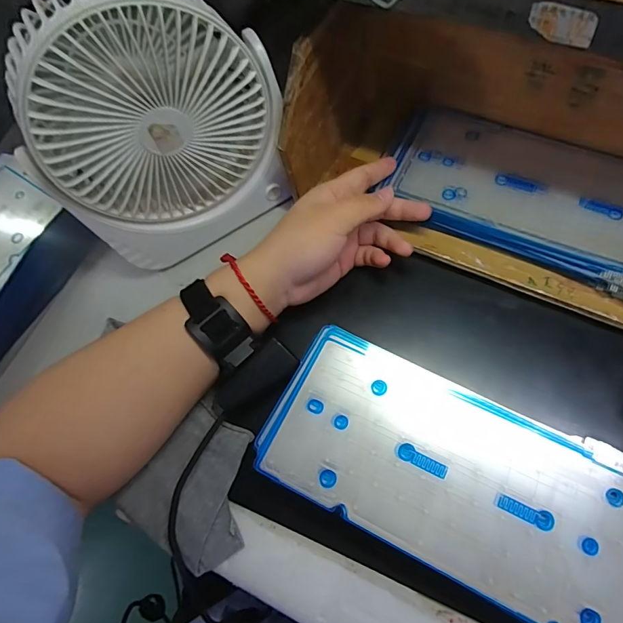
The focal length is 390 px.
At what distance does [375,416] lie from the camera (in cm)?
27.4

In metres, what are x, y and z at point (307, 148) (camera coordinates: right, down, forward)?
(0.000, -0.144, 0.372)

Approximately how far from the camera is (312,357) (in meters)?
0.306

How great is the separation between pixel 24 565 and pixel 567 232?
1.400 ft

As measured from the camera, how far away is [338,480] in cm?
26.5

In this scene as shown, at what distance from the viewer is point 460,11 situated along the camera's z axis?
0.770ft

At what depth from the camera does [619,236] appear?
0.295 m

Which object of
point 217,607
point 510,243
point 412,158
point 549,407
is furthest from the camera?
point 217,607

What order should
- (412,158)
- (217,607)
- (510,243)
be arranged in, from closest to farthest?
1. (510,243)
2. (412,158)
3. (217,607)

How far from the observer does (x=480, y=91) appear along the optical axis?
0.356m

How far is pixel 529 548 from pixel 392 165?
32.3 cm

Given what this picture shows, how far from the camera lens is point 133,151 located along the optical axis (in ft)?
1.075

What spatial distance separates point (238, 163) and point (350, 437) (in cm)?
26.4

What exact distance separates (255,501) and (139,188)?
272 mm

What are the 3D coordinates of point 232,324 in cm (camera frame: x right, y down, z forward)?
(-5.6, 1.2, 30.9)

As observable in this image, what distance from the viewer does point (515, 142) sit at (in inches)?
14.07

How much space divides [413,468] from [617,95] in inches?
13.14

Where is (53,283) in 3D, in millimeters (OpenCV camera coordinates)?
(-259, -24, 451)

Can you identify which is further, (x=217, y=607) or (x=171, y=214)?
(x=217, y=607)

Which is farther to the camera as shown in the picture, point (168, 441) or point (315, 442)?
point (168, 441)

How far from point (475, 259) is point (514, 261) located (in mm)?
33

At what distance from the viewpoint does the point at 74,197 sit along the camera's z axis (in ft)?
1.087

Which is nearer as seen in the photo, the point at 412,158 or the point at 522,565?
the point at 522,565
